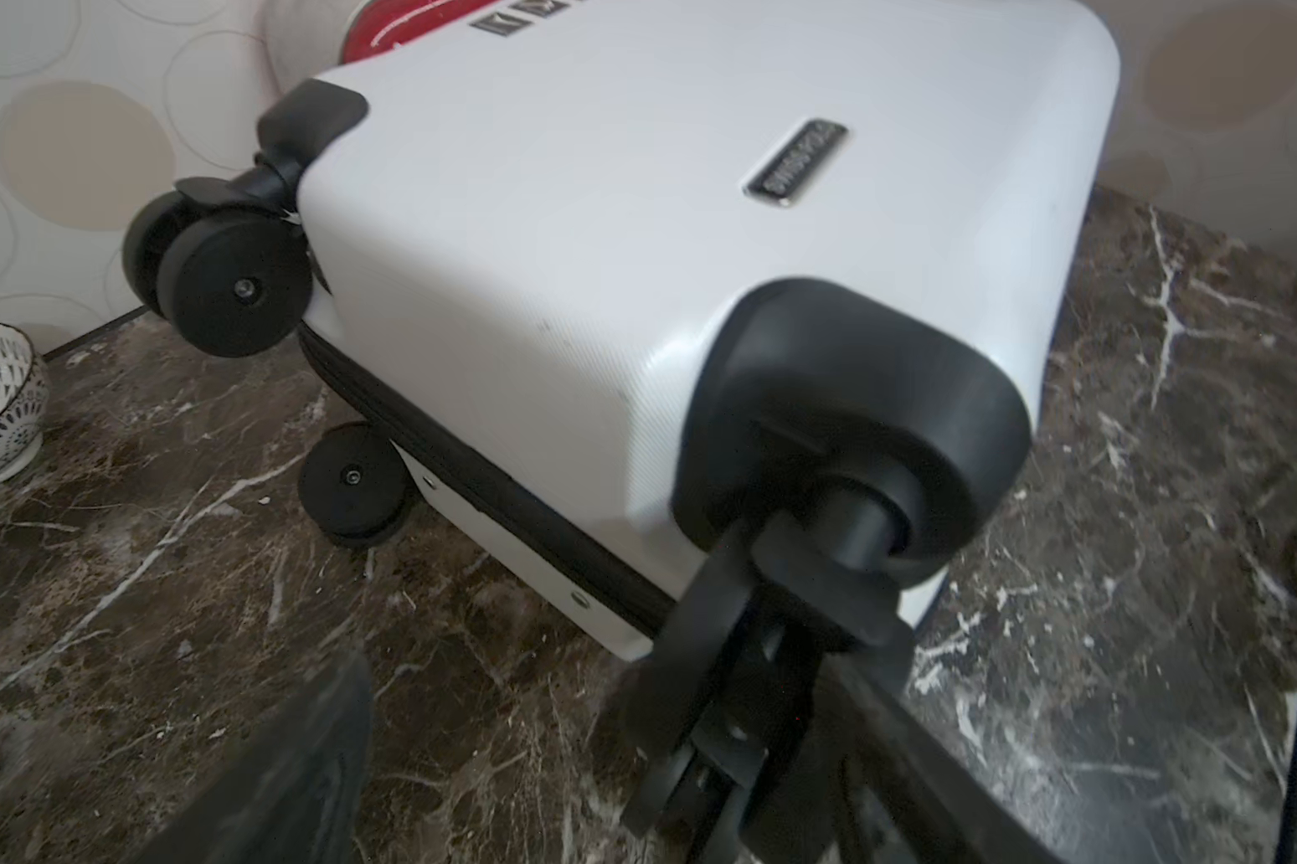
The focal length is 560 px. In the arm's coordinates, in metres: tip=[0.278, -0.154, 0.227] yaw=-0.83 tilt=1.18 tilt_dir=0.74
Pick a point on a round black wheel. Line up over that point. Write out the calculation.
Round black wheel: at (234, 272)
Going straight down, the gripper lands at: (602, 811)
Gap right in the image ~ -0.142 m
Gap up in the image ~ 0.147 m
Image right, in the arm's axes = (cos(yaw), sin(yaw)) = (cos(-0.83), sin(-0.83)) = (0.675, -0.738)
Image up, in the arm's axes = (-sin(yaw), cos(yaw)) = (0.738, 0.675)
Move = gap right * image right + gap up * image up = -0.142 * (0.675, -0.738) + 0.147 * (0.738, 0.675) = (0.013, 0.204) m
Target = tip + move = (0.278, -0.154) + (0.013, 0.204) = (0.291, 0.050) m
Length of the move = sqrt(0.013**2 + 0.204**2) = 0.204 m
Lined up before moving (within 0.02 m)? 0.204 >= 0.02, so no
